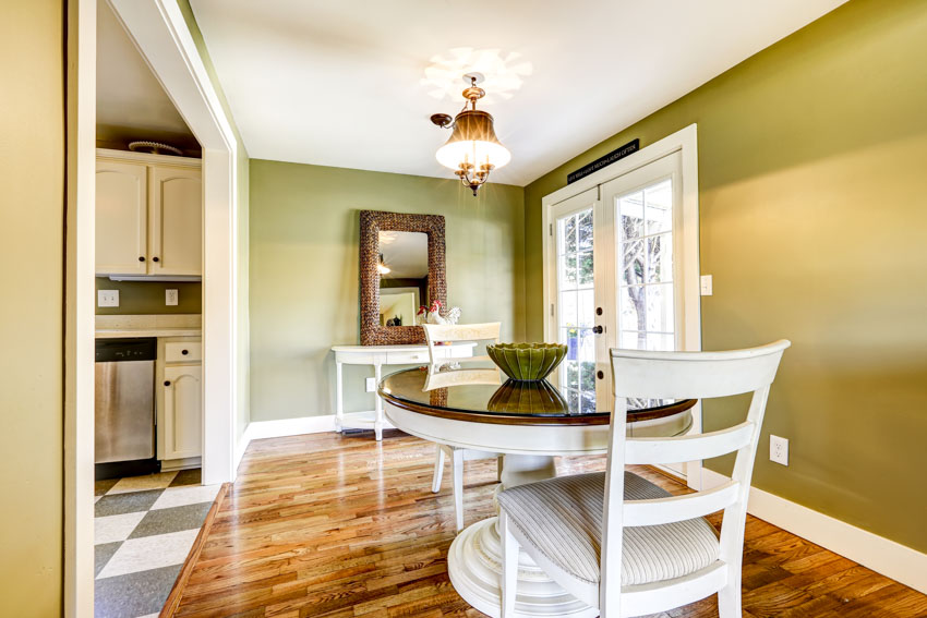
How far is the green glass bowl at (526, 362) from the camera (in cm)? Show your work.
Endpoints: (486, 350), (567, 350)
True size ≈ 30.3 cm
Apparent size = 567 − 486 = 81 px
Focal length ≈ 400 px
Distance from the camera = focal length × true size ÷ apparent size = 400 × 30.3 ÷ 81 = 149.6 cm
